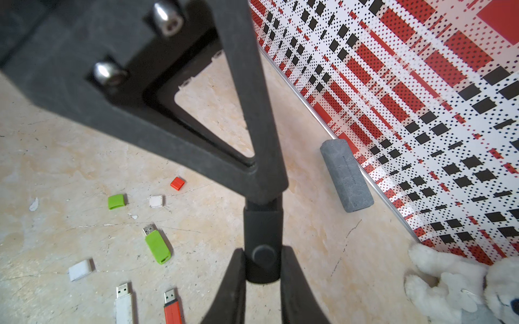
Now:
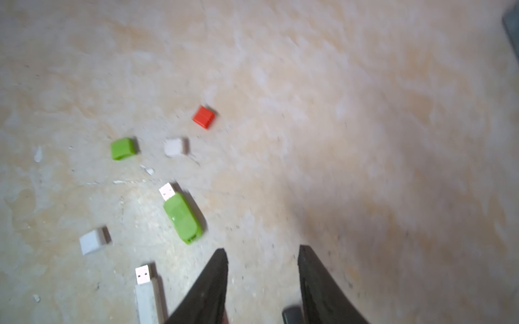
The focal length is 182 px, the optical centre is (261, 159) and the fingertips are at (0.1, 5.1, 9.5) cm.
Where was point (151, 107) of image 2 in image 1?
[140, 175]
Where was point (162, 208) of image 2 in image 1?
[143, 241]
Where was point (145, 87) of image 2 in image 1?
[137, 162]
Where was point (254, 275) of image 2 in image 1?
[203, 282]
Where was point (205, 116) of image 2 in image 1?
[179, 183]
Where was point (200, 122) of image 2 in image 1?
[175, 186]
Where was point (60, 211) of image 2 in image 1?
[49, 249]
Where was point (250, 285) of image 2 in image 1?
[200, 289]
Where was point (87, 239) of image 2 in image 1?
[76, 268]
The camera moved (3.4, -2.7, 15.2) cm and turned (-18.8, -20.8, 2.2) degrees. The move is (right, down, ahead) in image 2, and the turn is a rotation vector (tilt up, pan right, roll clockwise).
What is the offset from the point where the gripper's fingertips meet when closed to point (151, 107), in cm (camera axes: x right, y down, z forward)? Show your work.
In image 1: (140, 175)
Lens distortion: small
With the camera's turn undone = (140, 175) rotated by (18.8, 20.8, -2.2) degrees = (218, 119)
Shift in x = 218 - 151 = 67 px
Pixels from centre = 218 - 261 = -43 px
Depth = (focal length * move right - pixels from centre * move ahead) / shift = (182 * 3.4 - (-43) * 15.2) / 67 = (618.8 - (-653.6)) / 67 = 1272.4 / 67 = 19.0 cm
Right of the camera: about -11.5 cm
Down from the camera: about -5.1 cm
From the fingertips = (right, down, depth) - fingertips = (-11.5, -5.1, 19.0) - (0.1, 5.1, 9.5) = (-11.6, -10.2, 9.5) cm
Is that point where the fingertips would close? no
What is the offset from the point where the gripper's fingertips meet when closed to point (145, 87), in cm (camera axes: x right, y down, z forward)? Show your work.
In image 1: (137, 162)
Lens distortion: small
With the camera's turn undone = (137, 162) rotated by (18.8, 20.8, -2.2) degrees = (214, 107)
Shift in x = 214 - 145 = 69 px
Pixels from centre = 214 - 261 = -47 px
Depth = (focal length * move right - pixels from centre * move ahead) / shift = (182 * 3.4 - (-47) * 15.2) / 69 = (618.8 - (-714.4)) / 69 = 1333.2 / 69 = 19.3 cm
Right of the camera: about -12.4 cm
Down from the camera: about -7.2 cm
From the fingertips = (right, down, depth) - fingertips = (-12.4, -7.2, 19.3) - (0.1, 5.1, 9.5) = (-12.5, -12.3, 9.8) cm
Is that point where the fingertips would close? no
